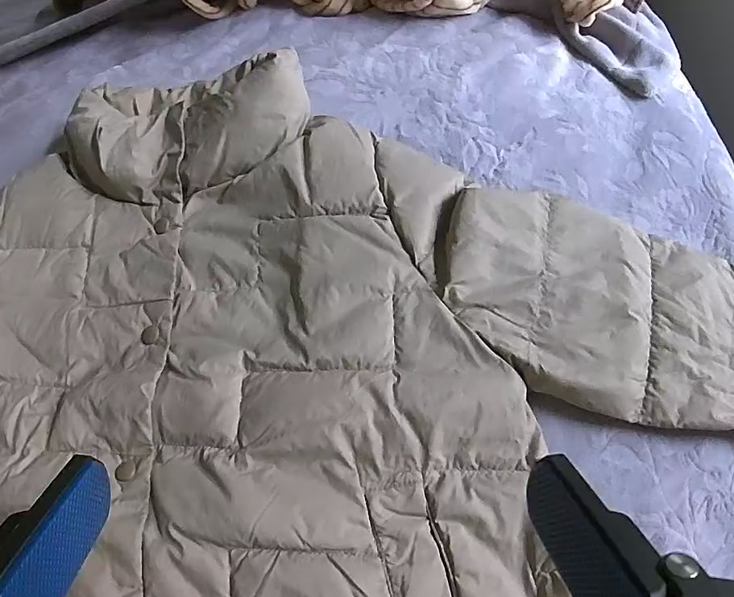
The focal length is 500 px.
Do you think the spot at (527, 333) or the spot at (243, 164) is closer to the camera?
the spot at (527, 333)

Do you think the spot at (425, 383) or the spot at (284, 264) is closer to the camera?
the spot at (425, 383)

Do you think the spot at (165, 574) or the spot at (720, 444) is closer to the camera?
the spot at (165, 574)

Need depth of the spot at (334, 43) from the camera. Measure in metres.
approx. 0.526 meters

